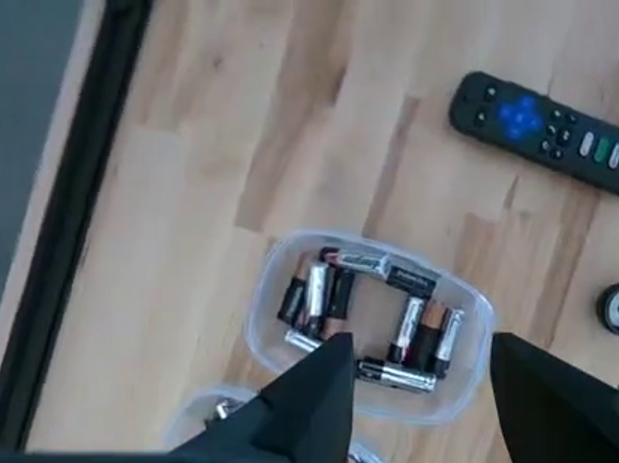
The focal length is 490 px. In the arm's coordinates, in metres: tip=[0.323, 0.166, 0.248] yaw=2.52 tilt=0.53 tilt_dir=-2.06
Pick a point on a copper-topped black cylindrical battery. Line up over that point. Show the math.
Copper-topped black cylindrical battery: pixel (420, 360)
Going straight down, the gripper lands at: (424, 358)
Offset right in the image ≈ -0.002 m
Offset up in the image ≈ -0.002 m
Image right, in the arm's axes = (cos(yaw), sin(yaw)) = (cos(2.52), sin(2.52)) = (-0.813, 0.582)
Image up, in the arm's axes = (-sin(yaw), cos(yaw)) = (-0.582, -0.813)
Move = offset right × image right + offset up × image up = -0.002 × (-0.813, 0.582) + (-0.002) × (-0.582, -0.813) = (0.003, 0.000) m
New position = tip + move = (0.323, 0.166) + (0.003, 0.000) = (0.326, 0.166) m
Length of the move = √(0.003² + 0.000²) = 0.003 m
Lined up to begin with (within 0.02 m)? 0.003 < 0.02, so yes
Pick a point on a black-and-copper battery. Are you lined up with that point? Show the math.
Black-and-copper battery: pixel (411, 319)
Going straight down, the gripper lands at: (424, 358)
Offset right in the image ≈ -0.009 m
Offset up in the image ≈ 0.027 m
Image right, in the arm's axes = (cos(yaw), sin(yaw)) = (cos(2.52), sin(2.52)) = (-0.813, 0.582)
Image up, in the arm's axes = (-sin(yaw), cos(yaw)) = (-0.582, -0.813)
Move = offset right × image right + offset up × image up = -0.009 × (-0.813, 0.582) + 0.027 × (-0.582, -0.813) = (-0.008, -0.027) m
New position = tip + move = (0.323, 0.166) + (-0.008, -0.027) = (0.315, 0.139) m
Length of the move = √((-0.008)² + (-0.027)²) = 0.028 m
Lined up (within 0.02 m)? 0.028 ≥ 0.02, so no
